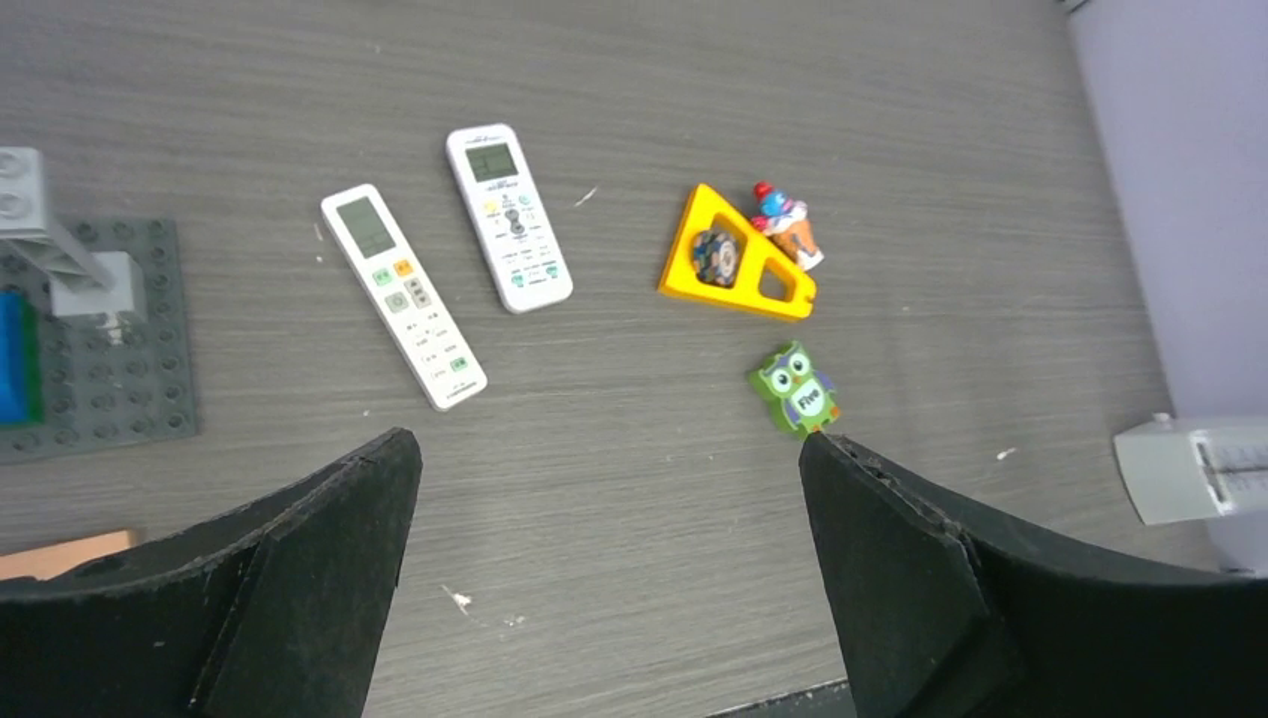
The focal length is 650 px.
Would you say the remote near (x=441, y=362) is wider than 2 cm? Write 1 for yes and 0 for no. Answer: 1
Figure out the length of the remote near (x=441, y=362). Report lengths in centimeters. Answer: 15.1
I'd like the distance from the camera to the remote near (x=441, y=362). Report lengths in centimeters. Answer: 39.9
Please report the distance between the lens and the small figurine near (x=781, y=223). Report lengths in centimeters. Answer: 50.9
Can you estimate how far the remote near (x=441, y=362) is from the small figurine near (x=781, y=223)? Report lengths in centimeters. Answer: 28.2
